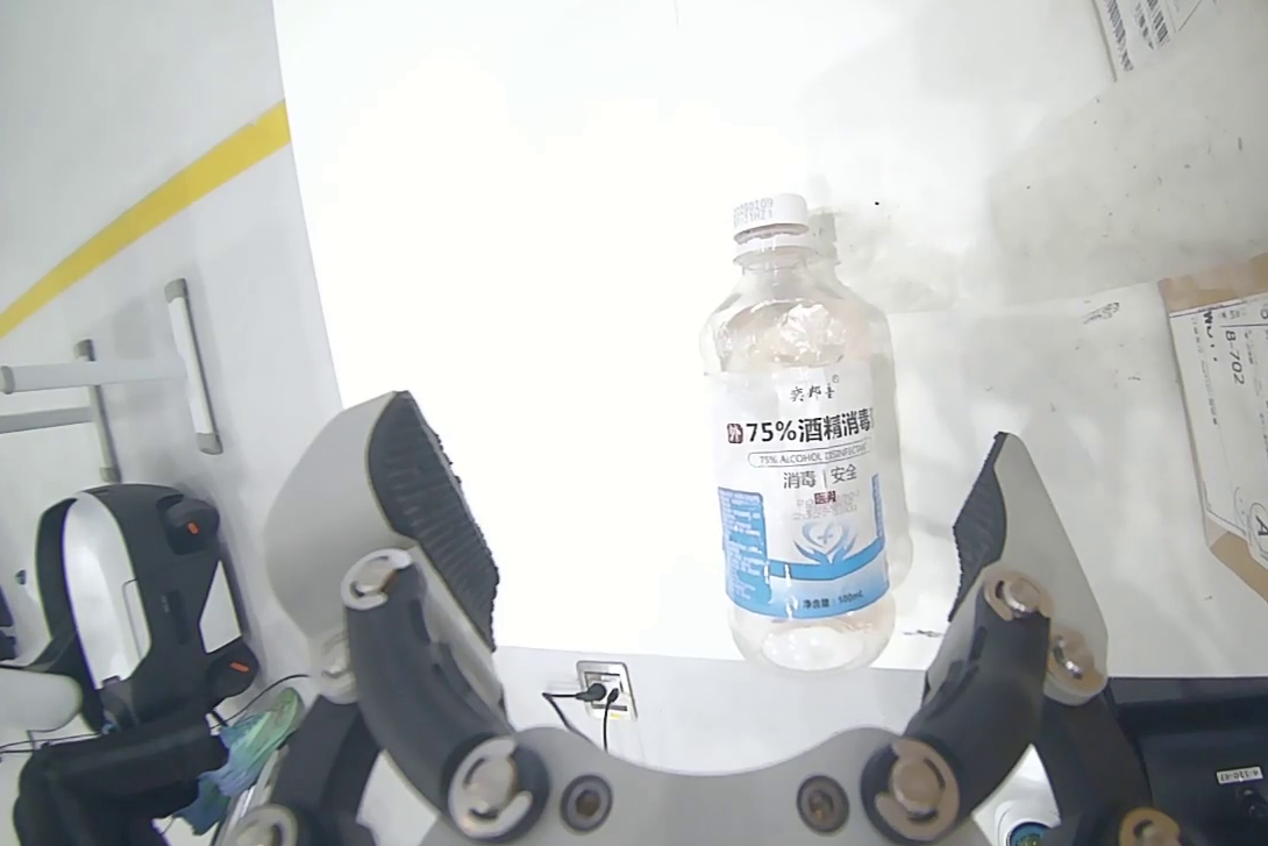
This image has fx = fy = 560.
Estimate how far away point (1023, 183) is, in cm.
20.7
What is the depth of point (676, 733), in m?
0.331
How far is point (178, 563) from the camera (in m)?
1.319
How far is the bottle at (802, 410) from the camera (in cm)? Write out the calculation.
Real size ≈ 17.4 cm
Endpoints: (781, 194), (828, 669)
Apparent size = sqrt((828 - 781)^2 + (669 - 194)^2) = 477 px
Depth = focal length * real size / apparent size = 560 * 17.4 / 477 = 20.4 cm
